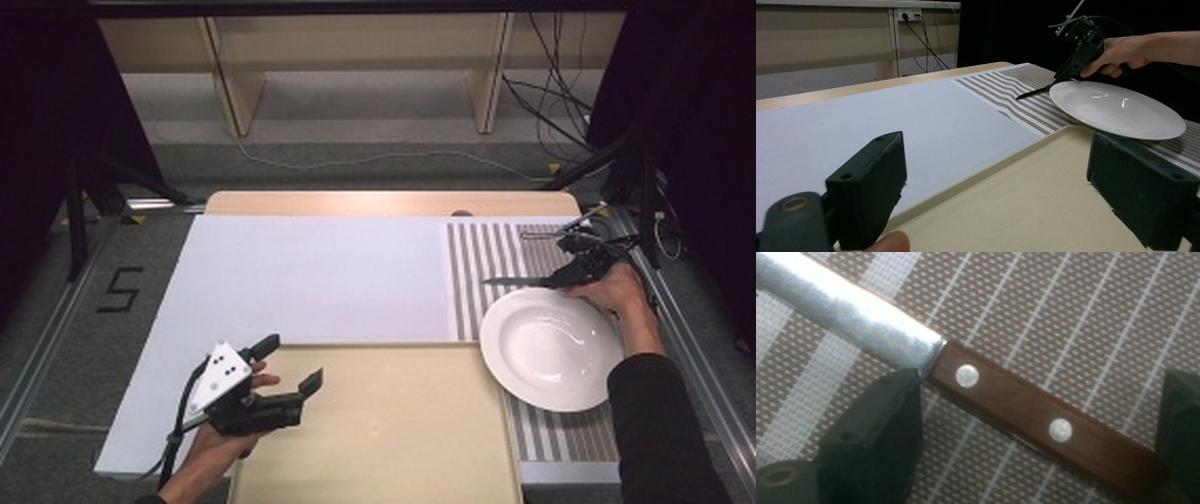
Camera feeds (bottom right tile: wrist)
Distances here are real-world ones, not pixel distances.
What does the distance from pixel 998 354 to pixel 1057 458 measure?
36mm

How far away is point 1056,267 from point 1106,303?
2.0 centimetres

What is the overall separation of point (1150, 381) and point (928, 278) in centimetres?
7.6

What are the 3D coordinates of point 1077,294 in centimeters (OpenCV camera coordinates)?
(3.2, -2.6, 12.2)

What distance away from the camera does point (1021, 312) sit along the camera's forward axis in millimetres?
122

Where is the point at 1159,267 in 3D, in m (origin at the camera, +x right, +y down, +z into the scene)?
(0.059, -0.036, 0.123)

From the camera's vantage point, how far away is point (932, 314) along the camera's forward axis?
122 mm

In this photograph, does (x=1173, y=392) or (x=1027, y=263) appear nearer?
(x=1173, y=392)

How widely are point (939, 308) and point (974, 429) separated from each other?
3.8 centimetres

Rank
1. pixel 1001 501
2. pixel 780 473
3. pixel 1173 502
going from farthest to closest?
pixel 1001 501, pixel 1173 502, pixel 780 473

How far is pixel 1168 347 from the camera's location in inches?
4.76

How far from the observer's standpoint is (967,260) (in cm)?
12.3

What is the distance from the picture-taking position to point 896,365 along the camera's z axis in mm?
115

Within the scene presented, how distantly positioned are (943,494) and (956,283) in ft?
0.209

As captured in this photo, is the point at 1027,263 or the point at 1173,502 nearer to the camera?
the point at 1173,502

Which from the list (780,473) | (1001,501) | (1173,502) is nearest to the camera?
(780,473)

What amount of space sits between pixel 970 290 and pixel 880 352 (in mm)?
33

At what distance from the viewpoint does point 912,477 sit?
0.118 meters

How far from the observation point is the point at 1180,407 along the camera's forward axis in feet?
0.266

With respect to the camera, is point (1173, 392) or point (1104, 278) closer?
point (1173, 392)

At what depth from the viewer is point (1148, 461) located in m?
0.087

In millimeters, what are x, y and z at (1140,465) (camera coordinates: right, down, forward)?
(37, 20, 88)

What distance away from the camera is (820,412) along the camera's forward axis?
12.0 cm
